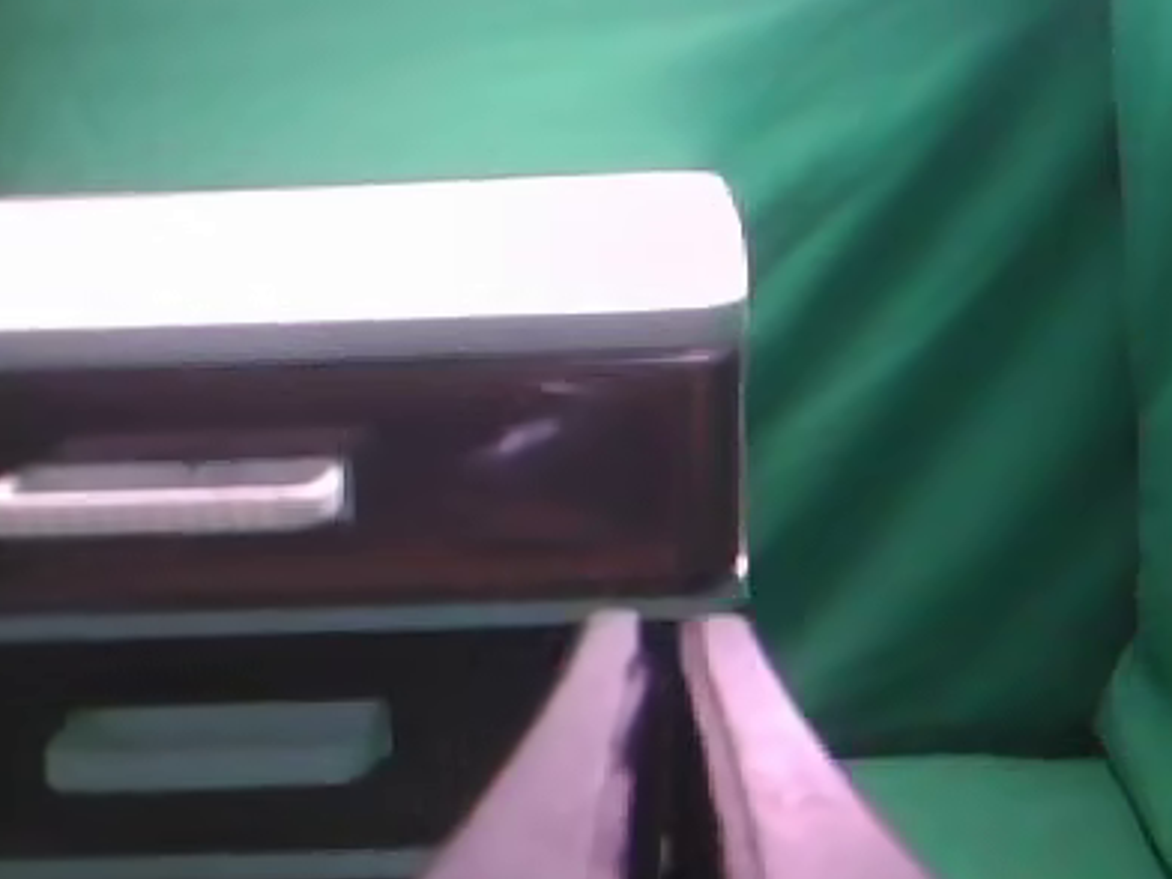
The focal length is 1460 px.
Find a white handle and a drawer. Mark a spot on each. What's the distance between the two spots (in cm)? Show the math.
White handle: at (165, 497), depth ≈ 43.8 cm
Drawer: at (357, 739), depth ≈ 45.3 cm
Offset in the image plane ≈ 9.4 cm
Depth offset = 45.3 - 43.8 = 1.5 cm
Total distance = √(offset in the image plane² + depth offset²) = √(9.4² + 1.5²) = 9.5 cm
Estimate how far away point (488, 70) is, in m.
0.630
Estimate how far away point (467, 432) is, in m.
0.435
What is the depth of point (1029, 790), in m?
0.651
